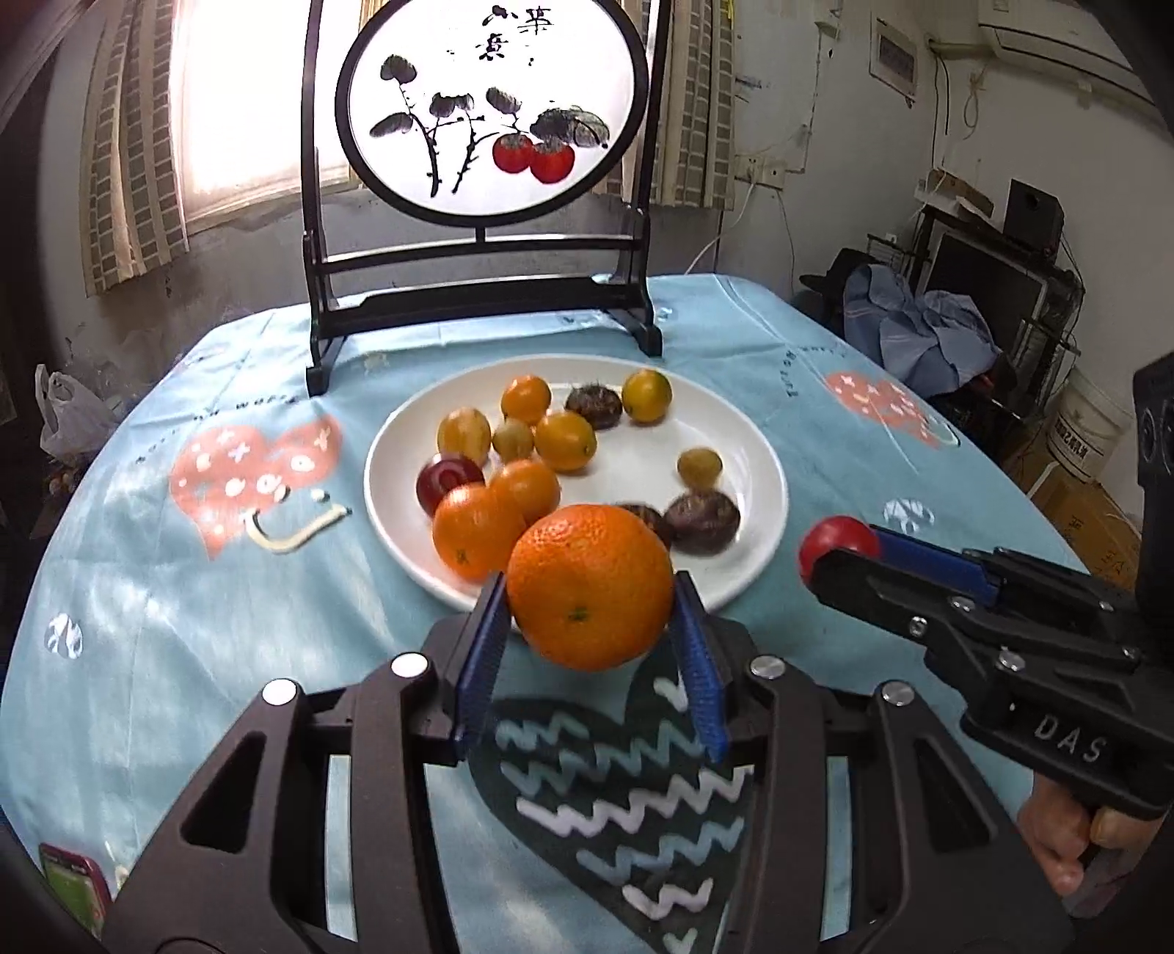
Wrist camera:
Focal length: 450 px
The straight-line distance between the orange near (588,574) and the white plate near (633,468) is 20.8 centimeters.
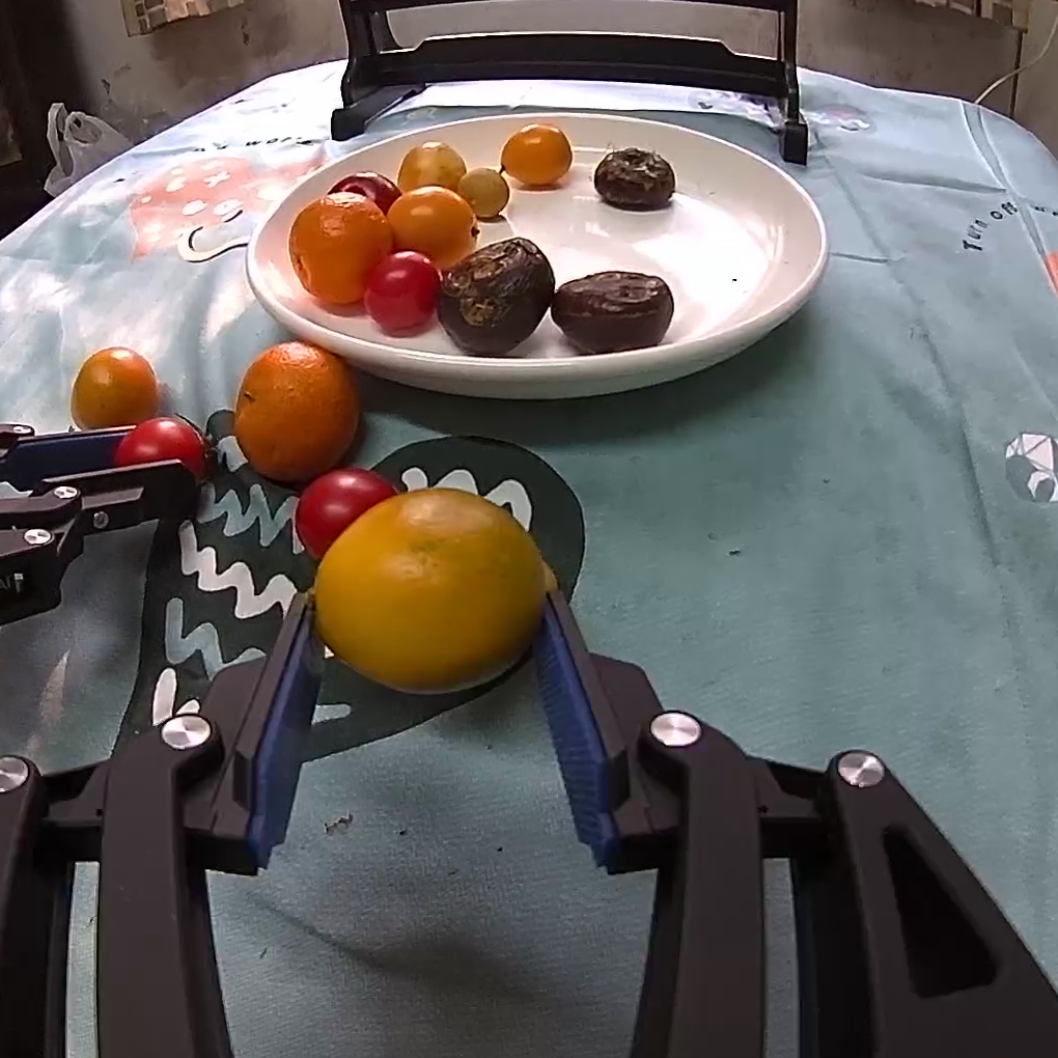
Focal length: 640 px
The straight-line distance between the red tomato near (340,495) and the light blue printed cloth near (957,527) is 19.1 centimeters.
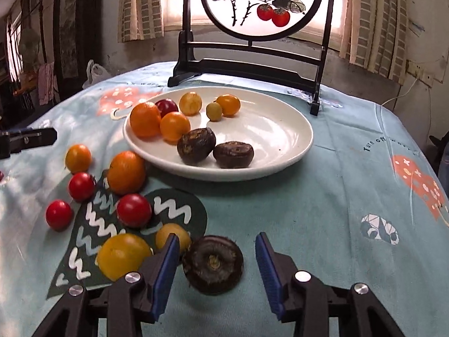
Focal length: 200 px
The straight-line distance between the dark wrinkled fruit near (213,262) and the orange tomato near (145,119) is 18.8 centimeters.
